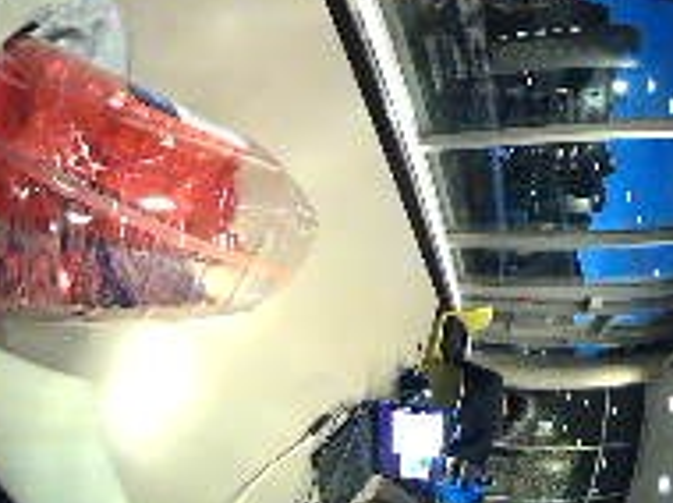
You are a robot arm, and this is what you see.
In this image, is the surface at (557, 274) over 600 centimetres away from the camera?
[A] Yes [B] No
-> [B]
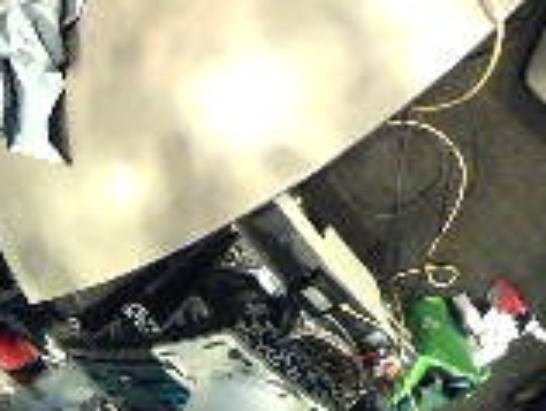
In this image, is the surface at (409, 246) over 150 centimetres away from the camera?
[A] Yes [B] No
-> [B]
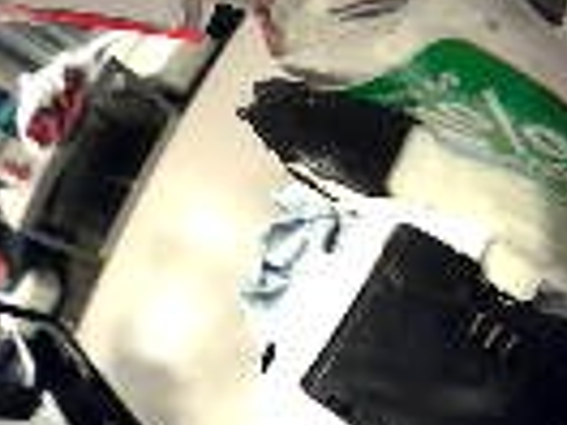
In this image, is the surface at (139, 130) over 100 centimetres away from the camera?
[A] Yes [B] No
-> [A]
